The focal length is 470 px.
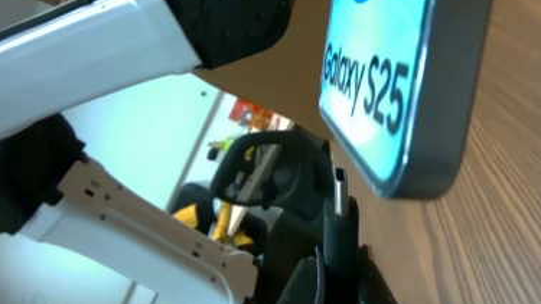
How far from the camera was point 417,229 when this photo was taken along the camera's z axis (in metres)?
0.514

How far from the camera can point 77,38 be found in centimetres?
28.2

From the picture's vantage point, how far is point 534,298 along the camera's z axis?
0.322 metres

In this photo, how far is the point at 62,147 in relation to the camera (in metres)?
0.406

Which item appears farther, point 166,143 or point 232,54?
point 166,143

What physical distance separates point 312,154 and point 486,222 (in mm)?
1569

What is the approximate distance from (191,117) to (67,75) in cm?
222.0

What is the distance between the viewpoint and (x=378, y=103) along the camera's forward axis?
2.44 inches

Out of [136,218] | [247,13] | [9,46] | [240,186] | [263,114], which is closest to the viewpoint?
[247,13]

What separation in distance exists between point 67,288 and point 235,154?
1470 mm

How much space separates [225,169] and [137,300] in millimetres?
1208

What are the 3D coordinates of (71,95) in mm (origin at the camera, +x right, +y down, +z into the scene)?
(-123, -36, 311)

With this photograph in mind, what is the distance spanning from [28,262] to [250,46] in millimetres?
2929

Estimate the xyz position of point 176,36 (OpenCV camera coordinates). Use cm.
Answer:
(-5.1, -6.4, 26.4)

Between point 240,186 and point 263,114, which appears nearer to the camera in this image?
point 240,186

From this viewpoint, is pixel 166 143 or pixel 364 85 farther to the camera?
pixel 166 143

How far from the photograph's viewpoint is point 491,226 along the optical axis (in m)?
0.394

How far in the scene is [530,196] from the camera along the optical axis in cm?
36.0

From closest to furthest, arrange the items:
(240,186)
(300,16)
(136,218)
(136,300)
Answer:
1. (136,218)
2. (300,16)
3. (240,186)
4. (136,300)

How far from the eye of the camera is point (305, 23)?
0.860 meters

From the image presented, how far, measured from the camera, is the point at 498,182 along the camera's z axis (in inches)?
15.99

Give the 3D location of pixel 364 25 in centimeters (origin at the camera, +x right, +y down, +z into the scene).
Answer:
(1.5, -2.0, 7.2)

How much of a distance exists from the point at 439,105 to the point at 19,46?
30.3 cm
